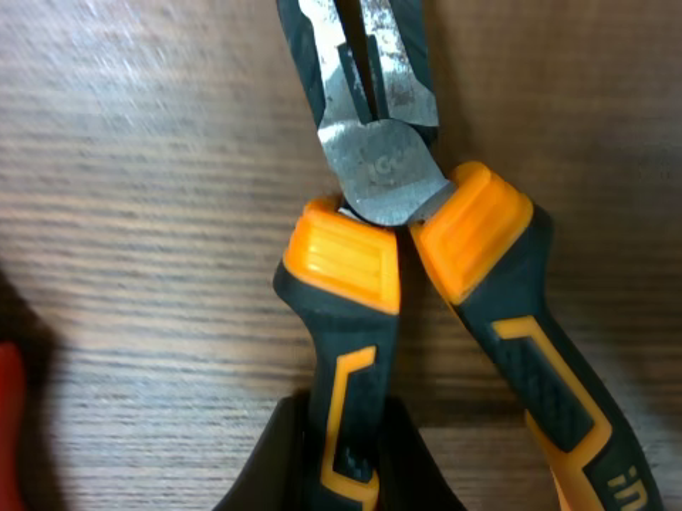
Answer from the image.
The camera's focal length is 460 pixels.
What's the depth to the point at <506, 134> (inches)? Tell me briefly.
Roughly 3.3 inches.

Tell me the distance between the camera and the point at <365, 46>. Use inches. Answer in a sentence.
Its depth is about 3.0 inches.

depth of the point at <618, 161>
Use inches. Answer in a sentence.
The camera is 3.3 inches from the point at <618, 161>.

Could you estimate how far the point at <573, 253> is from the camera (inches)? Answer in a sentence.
Its depth is about 3.5 inches.

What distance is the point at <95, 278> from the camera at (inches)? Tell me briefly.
3.7 inches or so.

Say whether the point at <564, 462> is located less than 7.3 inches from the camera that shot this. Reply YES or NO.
YES.

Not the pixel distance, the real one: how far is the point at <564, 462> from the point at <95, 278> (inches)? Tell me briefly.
About 3.7 inches, straight-line.

